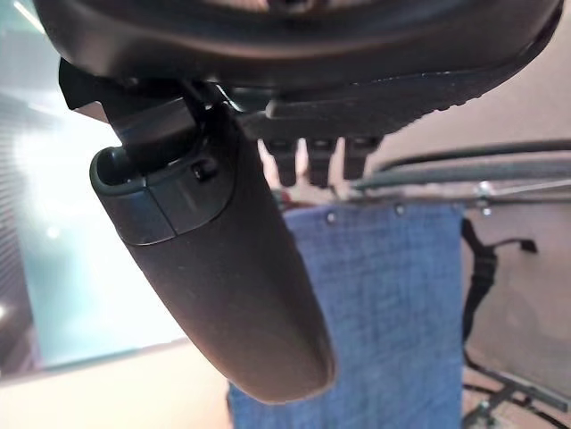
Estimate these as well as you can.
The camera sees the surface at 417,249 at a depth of 39.0 centimetres.
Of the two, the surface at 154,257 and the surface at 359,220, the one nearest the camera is the surface at 154,257.
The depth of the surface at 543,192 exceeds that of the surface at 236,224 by 45.2 centimetres.
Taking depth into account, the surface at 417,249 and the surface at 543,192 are 34.2 centimetres apart.
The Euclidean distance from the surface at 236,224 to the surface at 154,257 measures 2.0 centimetres.
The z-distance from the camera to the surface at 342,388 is 31.0 centimetres.
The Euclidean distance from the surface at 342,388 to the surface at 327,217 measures 19.8 centimetres.
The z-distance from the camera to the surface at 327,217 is 32.8 centimetres.
